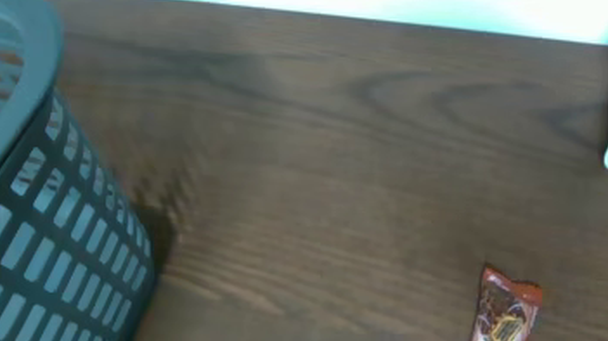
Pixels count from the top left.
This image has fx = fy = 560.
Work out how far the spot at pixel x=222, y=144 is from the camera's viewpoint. About 59.7 cm
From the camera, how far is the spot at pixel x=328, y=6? About 66.1 cm
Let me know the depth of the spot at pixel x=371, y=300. About 48.6 cm
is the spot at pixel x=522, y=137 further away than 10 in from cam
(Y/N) Y
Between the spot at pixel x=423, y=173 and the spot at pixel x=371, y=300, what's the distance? About 13.5 cm
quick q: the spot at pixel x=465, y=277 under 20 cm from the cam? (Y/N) N
